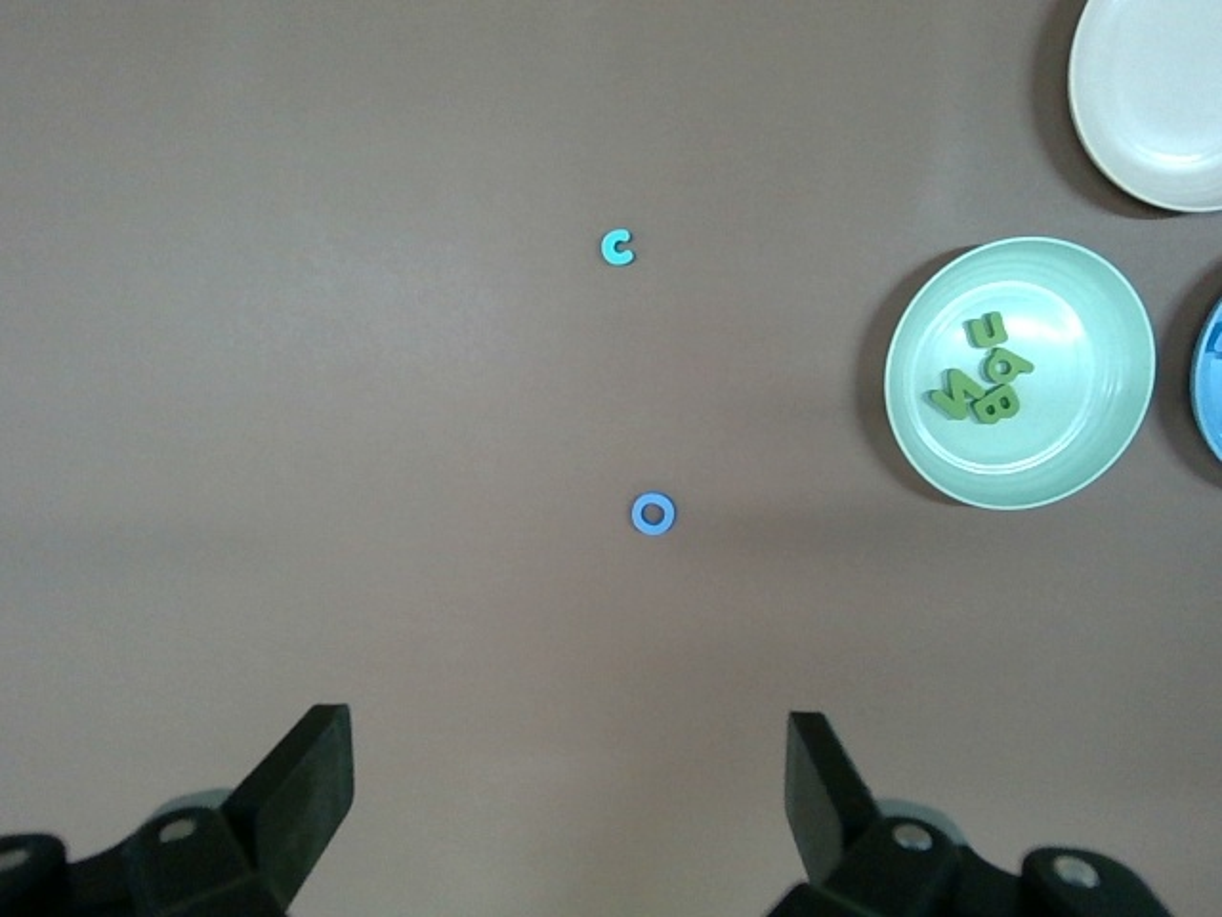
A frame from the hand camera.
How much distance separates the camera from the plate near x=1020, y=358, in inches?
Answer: 21.8in
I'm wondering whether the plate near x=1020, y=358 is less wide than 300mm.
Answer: Yes
